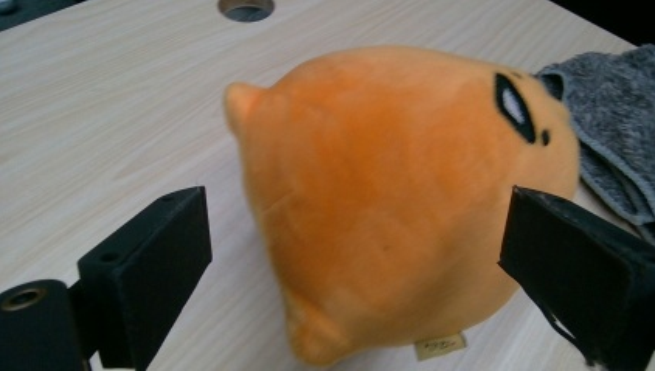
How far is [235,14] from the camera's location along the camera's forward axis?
0.953ft

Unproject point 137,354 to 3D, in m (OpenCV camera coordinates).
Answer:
(-0.036, 0.032, 0.063)

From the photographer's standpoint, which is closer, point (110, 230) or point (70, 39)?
point (110, 230)

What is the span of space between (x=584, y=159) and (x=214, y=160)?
25.1cm

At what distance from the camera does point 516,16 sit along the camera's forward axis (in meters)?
0.325

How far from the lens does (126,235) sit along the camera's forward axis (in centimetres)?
6.9

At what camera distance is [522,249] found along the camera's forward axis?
0.086 metres

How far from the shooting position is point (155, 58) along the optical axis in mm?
257

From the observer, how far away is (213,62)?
0.259m

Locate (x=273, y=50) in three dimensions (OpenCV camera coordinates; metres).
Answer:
(-0.043, -0.109, 0.272)

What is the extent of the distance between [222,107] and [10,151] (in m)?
0.130

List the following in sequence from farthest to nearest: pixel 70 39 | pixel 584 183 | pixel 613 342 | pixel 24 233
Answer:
pixel 70 39
pixel 584 183
pixel 24 233
pixel 613 342

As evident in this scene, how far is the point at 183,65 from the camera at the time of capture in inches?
10.03

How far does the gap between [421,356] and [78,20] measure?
1.137 ft

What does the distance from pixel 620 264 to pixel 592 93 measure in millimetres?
250

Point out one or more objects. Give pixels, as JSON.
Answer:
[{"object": "orange plush", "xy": [402, 208]}]

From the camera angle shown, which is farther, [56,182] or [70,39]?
[70,39]

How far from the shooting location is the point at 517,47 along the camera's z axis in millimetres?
301
